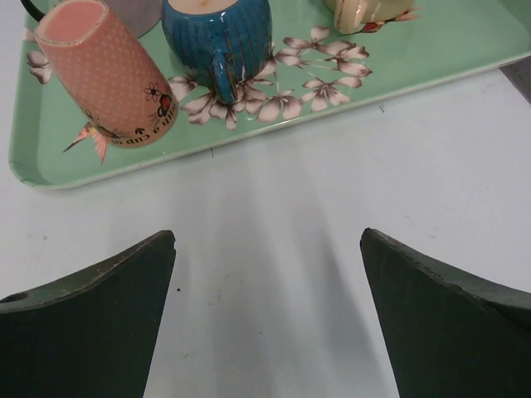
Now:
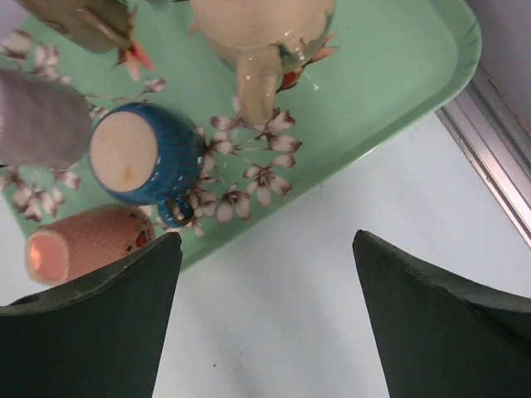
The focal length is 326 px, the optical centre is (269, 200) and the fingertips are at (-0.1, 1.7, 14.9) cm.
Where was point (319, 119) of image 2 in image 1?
[394, 59]
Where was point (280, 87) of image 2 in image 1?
[361, 30]
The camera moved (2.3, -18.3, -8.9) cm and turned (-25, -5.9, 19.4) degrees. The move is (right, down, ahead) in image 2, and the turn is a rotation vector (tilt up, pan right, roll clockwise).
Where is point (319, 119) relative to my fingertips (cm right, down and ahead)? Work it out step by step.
In image 1: (394, 59)
Lens distortion: small
With the camera's turn undone = (394, 59) rotated by (25, 5.9, -19.4) degrees = (385, -248)
Parallax in y = -248 − 119 = -367 px
Pixels from centre = -248 − 200 = -448 px
Depth = (focal length × move down − pixels from centre × move ahead) / parallax = (326 × (-18.3) − (-448) × (-8.9)) / (-367) = (-5965.8 − 3987.2) / (-367) = -9953 / (-367) = 27.1 cm
Right of the camera = (x − centre x) × depth / focal length = (319 − 269) × 27.1 / 326 = 4.2 cm
Down from the camera = (y − centre y) × depth / focal length = (119 − 200) × 27.1 / 326 = -6.7 cm
From the fingertips = (right, down, depth) − fingertips = (4.2, -6.7, 27.1) − (-0.1, 1.7, 14.9) = (4.3, -8.4, 12.2) cm
Between the fingers? no
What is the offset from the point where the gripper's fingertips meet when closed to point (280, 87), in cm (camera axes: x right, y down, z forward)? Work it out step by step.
In image 1: (361, 30)
Lens distortion: small
With the camera's turn undone = (361, 30) rotated by (25, 5.9, -19.4) degrees = (325, -283)
Parallax in y = -283 − 87 = -370 px
Pixels from centre = -283 − 200 = -483 px
Depth = (focal length × move down − pixels from centre × move ahead) / parallax = (326 × (-18.3) − (-483) × (-8.9)) / (-370) = (-5965.8 − 4298.7) / (-370) = -10264.5 / (-370) = 27.7 cm
Right of the camera ≈ 1.0 cm
Down from the camera ≈ -9.8 cm
From the fingertips = (right, down, depth) − fingertips = (1.0, -9.8, 27.7) − (-0.1, 1.7, 14.9) = (1.1, -11.5, 12.8) cm
Between the fingers? no
